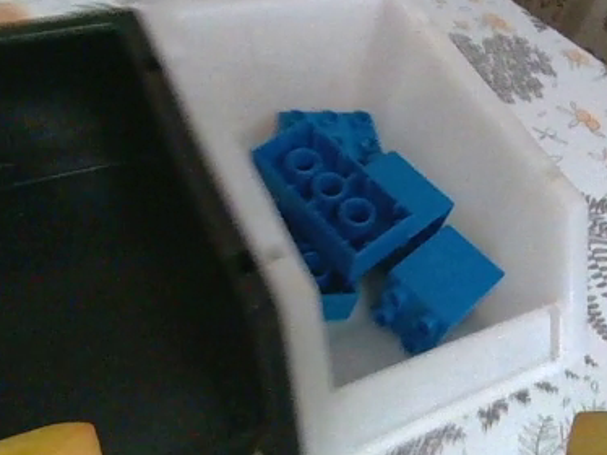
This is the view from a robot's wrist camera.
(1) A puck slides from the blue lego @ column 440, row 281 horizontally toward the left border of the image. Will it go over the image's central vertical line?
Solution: yes
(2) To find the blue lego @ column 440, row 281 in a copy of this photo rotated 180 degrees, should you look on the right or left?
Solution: left
